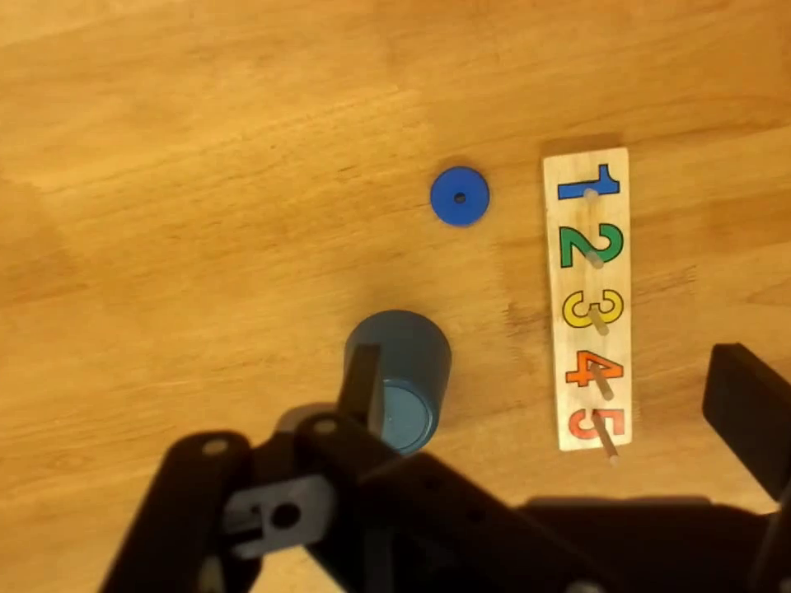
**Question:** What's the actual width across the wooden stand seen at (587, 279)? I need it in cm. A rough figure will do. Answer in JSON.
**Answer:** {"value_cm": 6}

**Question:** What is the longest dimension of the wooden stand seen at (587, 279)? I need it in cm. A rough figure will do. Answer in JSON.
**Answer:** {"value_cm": 22}

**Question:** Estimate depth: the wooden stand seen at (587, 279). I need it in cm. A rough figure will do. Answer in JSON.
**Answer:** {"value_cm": 41}

